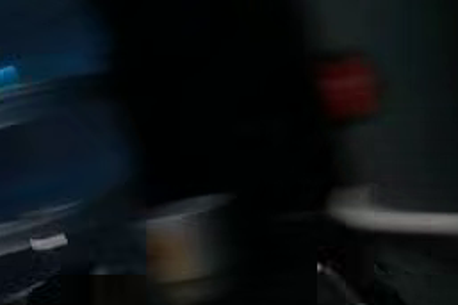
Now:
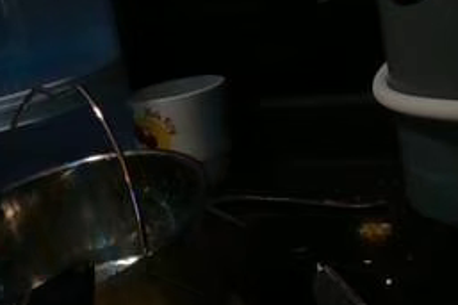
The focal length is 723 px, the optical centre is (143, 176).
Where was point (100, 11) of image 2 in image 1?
[112, 139]
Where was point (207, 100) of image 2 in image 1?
[209, 217]
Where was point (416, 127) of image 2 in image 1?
[382, 239]
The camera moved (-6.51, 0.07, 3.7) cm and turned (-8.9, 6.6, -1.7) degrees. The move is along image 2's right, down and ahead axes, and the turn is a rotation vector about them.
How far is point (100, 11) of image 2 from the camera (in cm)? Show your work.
In image 1: (112, 139)
Lens distortion: small
With the camera's turn undone = (112, 139) rotated by (8.9, -6.6, 1.7) degrees = (29, 21)
Disparity in x = 29 - 100 = -71 px
Pixels from centre = 29 - 143 = -114 px
Depth = (focal length * move right - pixels from centre * move ahead) / disparity = (723 * (-6.51) - (-114) * 3.7) / (-71) = (-4706.73 - (-421.8)) / (-71) = -4284.93 / (-71) = 60.4 cm
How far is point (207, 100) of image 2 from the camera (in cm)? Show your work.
In image 1: (209, 217)
Lens distortion: small
With the camera's turn undone = (209, 217) rotated by (8.9, -6.6, 1.7) degrees = (126, 105)
Disparity in x = 126 - 207 = -81 px
Pixels from centre = 126 - 143 = -17 px
Depth = (focal length * move right - pixels from centre * move ahead) / disparity = (723 * (-6.51) - (-17) * 3.7) / (-81) = (-4706.73 - (-62.9)) / (-81) = -4643.83 / (-81) = 57.3 cm
